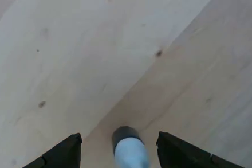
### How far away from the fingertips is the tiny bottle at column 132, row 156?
19 mm

